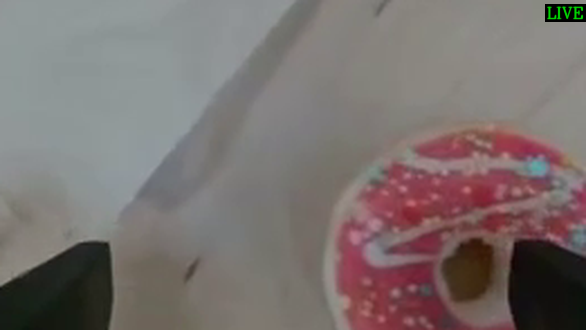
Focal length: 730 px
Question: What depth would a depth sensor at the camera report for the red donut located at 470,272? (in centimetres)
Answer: 13.0

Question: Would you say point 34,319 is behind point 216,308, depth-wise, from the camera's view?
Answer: No

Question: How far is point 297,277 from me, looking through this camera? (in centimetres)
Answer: 14.3

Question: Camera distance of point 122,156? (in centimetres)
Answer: 14.7

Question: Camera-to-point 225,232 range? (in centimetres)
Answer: 14.5

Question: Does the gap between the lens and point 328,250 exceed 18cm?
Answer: No

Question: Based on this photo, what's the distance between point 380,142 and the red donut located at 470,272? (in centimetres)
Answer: 3.1

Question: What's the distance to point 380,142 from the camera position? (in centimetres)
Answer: 14.5

